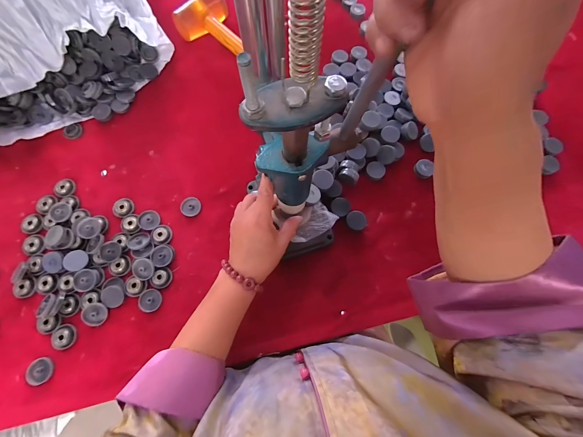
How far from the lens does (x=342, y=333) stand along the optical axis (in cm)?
38.0

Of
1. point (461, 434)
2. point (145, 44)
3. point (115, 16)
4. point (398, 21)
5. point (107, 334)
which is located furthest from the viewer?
point (145, 44)

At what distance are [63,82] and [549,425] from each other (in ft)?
2.62

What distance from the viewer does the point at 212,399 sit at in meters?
0.28

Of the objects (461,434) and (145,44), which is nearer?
(461,434)

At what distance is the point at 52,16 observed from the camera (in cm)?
44.0

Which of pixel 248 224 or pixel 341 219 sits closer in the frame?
pixel 248 224

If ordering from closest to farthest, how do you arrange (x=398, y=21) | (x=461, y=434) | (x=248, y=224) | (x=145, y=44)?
(x=398, y=21) → (x=461, y=434) → (x=248, y=224) → (x=145, y=44)

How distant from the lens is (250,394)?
255 millimetres

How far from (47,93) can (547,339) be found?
0.79 m

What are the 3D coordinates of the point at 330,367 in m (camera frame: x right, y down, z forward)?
(0.043, 0.165, 0.272)

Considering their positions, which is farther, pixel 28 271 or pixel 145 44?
pixel 145 44

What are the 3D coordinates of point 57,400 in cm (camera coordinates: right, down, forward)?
(-33.8, 26.3, 35.5)

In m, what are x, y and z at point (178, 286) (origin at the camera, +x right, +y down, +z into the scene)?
(-0.178, 0.107, 0.388)

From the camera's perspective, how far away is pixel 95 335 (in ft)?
1.23

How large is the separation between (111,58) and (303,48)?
1.848 ft

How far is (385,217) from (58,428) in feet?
4.74

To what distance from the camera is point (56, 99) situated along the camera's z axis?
462mm

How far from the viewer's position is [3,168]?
451 millimetres

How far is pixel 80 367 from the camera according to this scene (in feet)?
1.20

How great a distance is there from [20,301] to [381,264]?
1.888ft

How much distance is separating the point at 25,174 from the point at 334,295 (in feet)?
1.95

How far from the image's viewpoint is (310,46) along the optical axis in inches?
4.84
